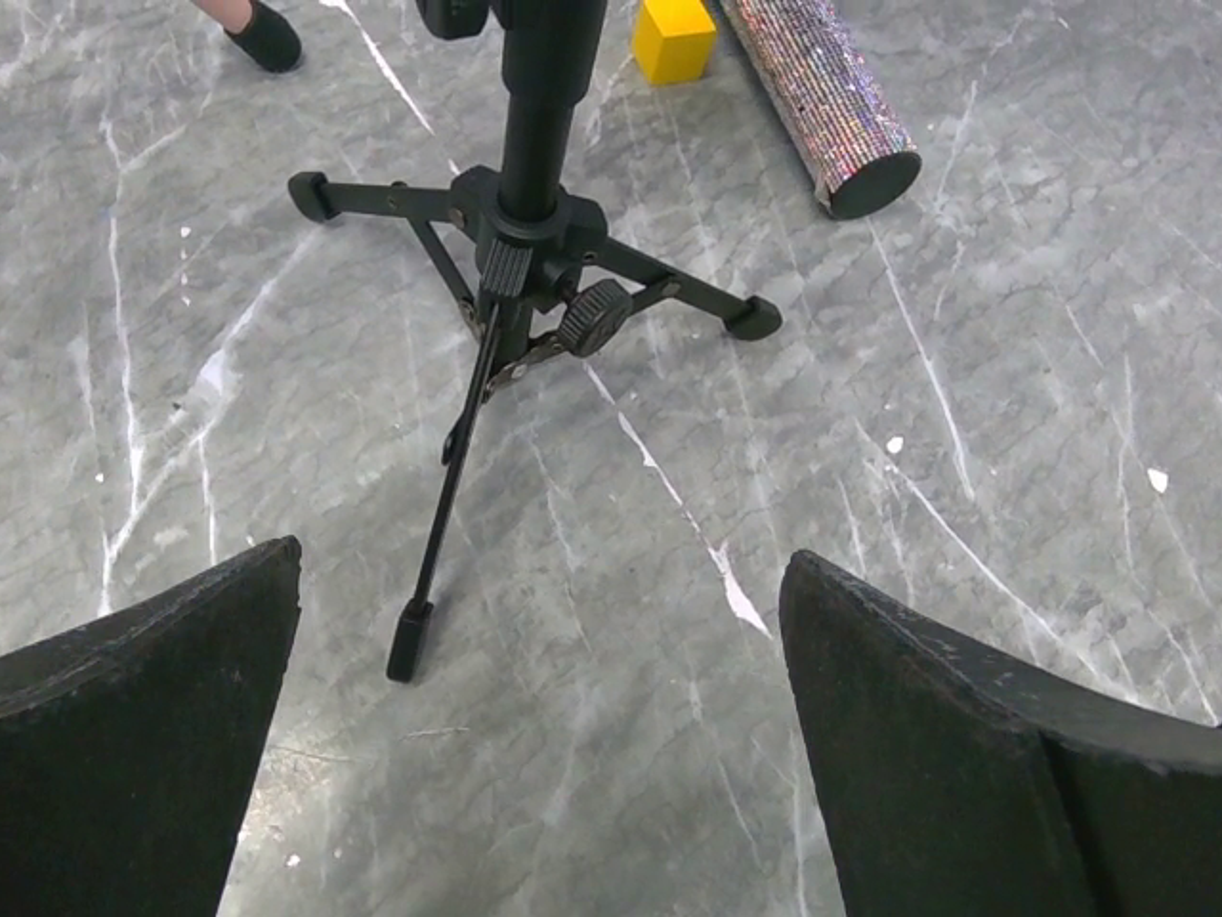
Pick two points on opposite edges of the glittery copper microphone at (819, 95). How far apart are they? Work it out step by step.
Actual size ≈ 3.8 cm
Endpoints: (779, 115), (868, 71)
Size in pixels = √((868 − 779)² + (115 − 71)²) = 99 px
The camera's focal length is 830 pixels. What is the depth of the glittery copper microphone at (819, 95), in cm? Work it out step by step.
Depth = focal length × actual size / size in pixels = 830 × 3.8 / 99 = 31.9 cm
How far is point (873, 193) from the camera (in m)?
0.331
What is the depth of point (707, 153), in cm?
34.4
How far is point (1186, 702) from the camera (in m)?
0.273
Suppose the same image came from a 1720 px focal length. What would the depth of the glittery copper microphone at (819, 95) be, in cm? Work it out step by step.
Depth = focal length × actual size / size in pixels = 1720 × 3.8 / 99 = 66.0 cm
